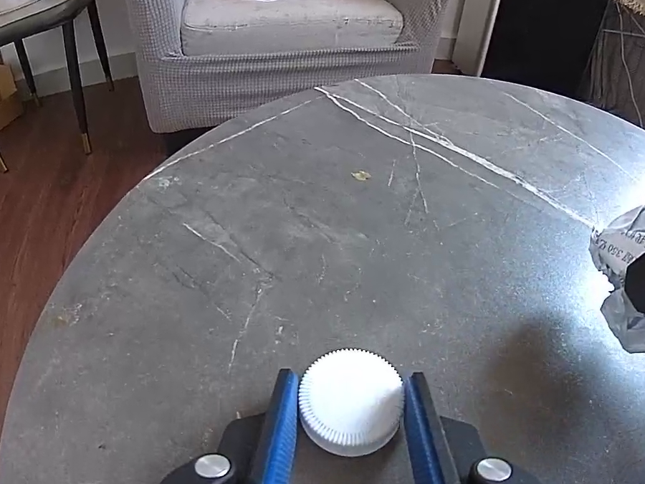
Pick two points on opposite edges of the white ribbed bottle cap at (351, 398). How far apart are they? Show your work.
Physical span ≈ 3.2 cm
Opposite edges: (351, 348), (351, 457)
Span in pixels = 457 - 348 = 109 px
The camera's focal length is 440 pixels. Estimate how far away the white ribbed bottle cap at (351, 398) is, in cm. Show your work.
Depth = focal length * physical span / span in pixels = 440 * 3.2 / 109 = 12.9 cm
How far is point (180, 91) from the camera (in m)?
0.841
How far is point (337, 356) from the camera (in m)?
0.128
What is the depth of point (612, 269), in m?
0.127
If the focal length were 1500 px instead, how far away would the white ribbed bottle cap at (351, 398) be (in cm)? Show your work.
Depth = focal length * physical span / span in pixels = 1500 * 3.2 / 109 = 44.0 cm
